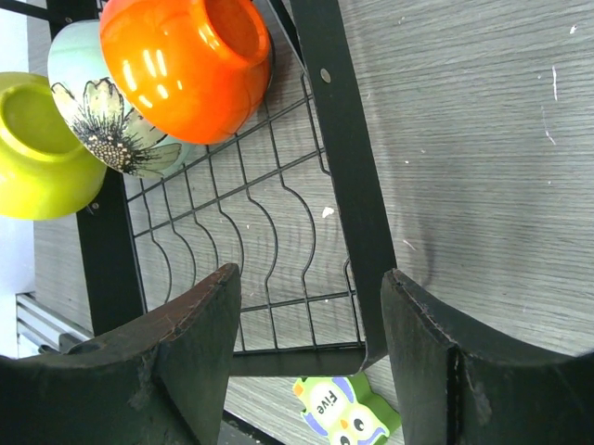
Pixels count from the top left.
### Which side border of the image, left or right, has more space between it and the lime green bowl @ column 2, row 138?
right

### If arms enter from the left and right edges of the photo and the nearer arm always does the grasp, should the right arm take the lime green bowl @ column 2, row 138?
no

